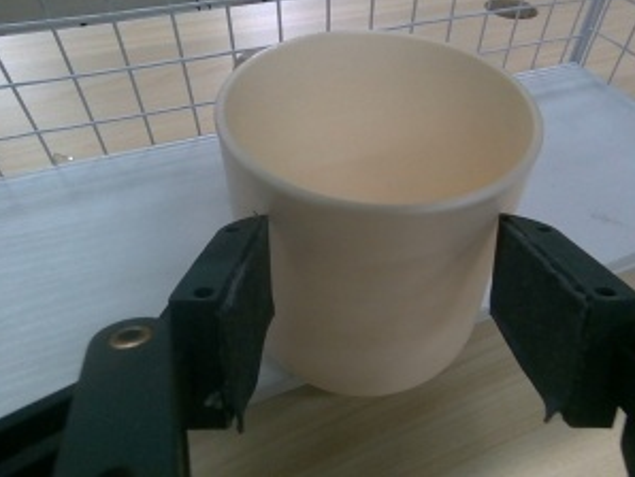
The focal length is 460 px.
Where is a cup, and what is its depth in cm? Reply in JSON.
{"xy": [380, 130], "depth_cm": 18.8}
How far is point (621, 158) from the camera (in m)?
0.252
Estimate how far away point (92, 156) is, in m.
0.263
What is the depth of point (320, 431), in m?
0.164
